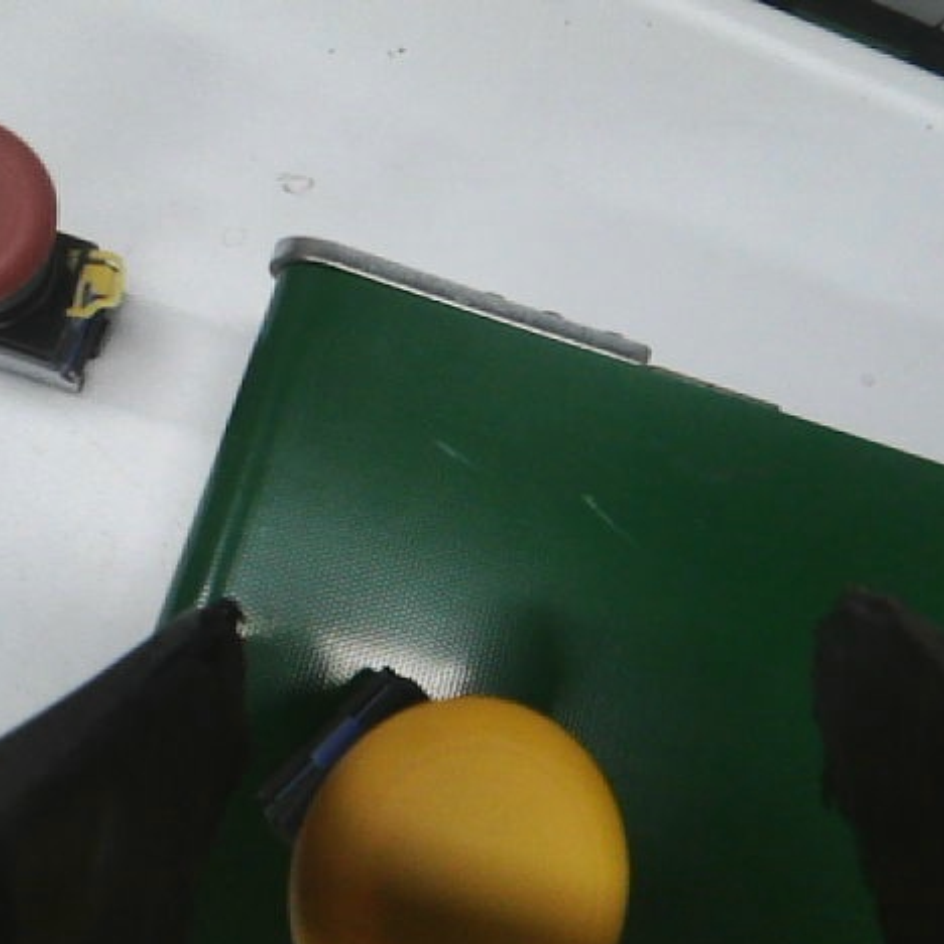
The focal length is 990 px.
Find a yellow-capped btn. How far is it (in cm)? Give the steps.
Position in the image: (462, 842)
Endpoints: (301, 832), (624, 832)
Size in the image = 624 − 301 = 323 px
Actual size ≈ 3.7 cm
Distance from the camera = focal length × actual size ÷ size in the image = 990 × 3.7 ÷ 323 = 11.3 cm
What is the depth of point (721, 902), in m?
0.19
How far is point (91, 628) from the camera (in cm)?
23.7
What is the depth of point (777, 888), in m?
0.20
